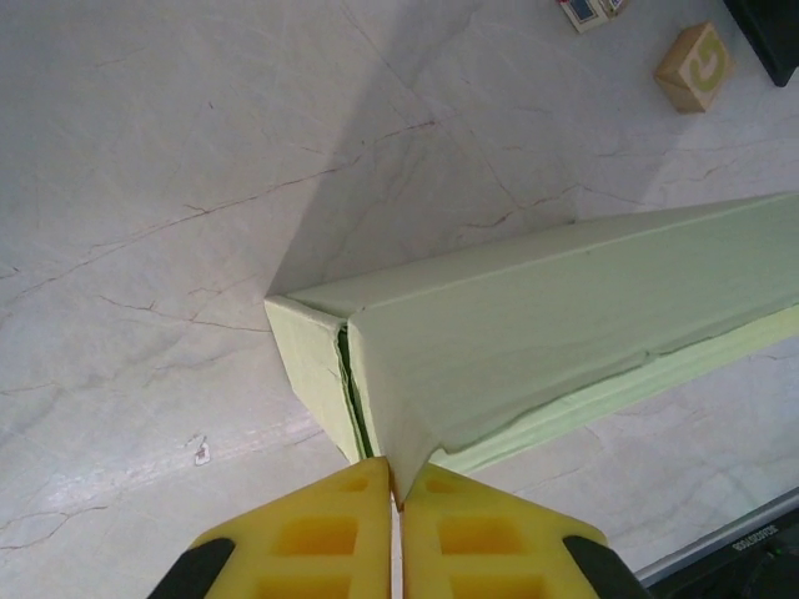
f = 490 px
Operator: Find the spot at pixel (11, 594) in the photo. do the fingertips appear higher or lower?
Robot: higher
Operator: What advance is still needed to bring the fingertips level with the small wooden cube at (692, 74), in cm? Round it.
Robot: 19
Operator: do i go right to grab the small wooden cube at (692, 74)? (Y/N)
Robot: Y
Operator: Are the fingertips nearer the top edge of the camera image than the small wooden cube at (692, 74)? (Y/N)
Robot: N
